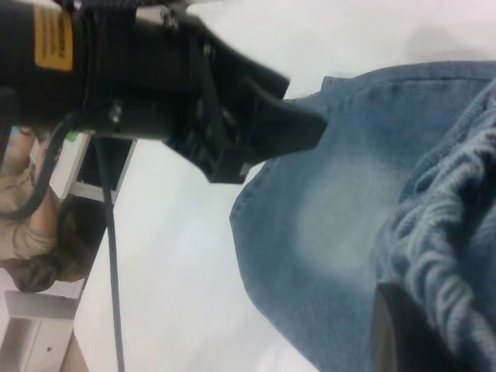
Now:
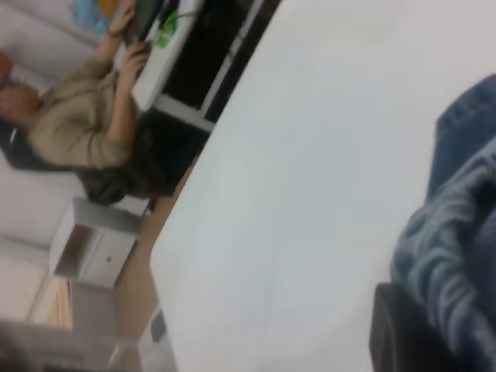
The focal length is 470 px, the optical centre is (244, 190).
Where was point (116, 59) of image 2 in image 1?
[31, 154]
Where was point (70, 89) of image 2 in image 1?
out of view
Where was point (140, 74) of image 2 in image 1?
[55, 166]
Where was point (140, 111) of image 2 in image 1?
[59, 200]
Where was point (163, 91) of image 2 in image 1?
[77, 180]
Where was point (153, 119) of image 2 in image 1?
[73, 204]
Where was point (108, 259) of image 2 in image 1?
[49, 348]
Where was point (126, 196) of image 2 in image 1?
[56, 281]
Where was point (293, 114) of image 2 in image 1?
[164, 193]
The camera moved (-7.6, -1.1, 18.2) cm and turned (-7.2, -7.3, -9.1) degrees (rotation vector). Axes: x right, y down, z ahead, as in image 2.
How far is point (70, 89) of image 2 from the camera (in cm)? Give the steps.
Same point in image 1: out of view, so can't triangulate
Depth by eye ≈ 191.1 cm
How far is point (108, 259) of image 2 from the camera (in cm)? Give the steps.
Same point in image 1: (49, 348)
Lens distortion: small
Without the rotation = (49, 348) rotated by (7.2, 7.3, 9.1) degrees = (104, 254)
Parallax in y = 254 - 259 = -5 px, too small to triangulate
Depth by eye ≈ 328.5 cm
